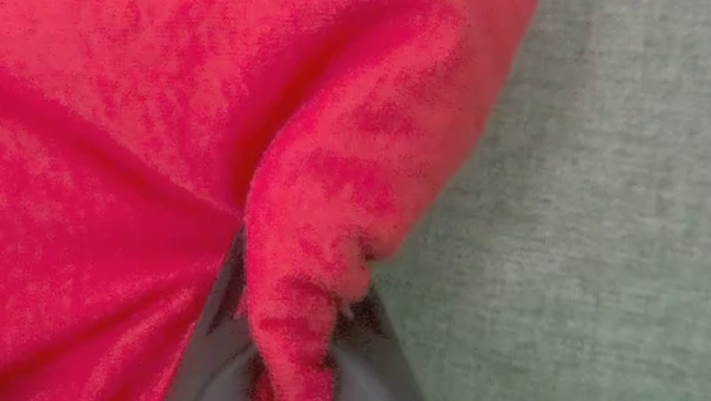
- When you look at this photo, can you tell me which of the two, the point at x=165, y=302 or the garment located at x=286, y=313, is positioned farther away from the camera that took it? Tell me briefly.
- The point at x=165, y=302 is the farther one.
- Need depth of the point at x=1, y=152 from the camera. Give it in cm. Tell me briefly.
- Roughly 9.7 cm.
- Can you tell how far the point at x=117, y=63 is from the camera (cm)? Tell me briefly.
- That's 8.9 cm.
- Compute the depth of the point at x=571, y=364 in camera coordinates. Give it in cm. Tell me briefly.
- 9.8 cm.
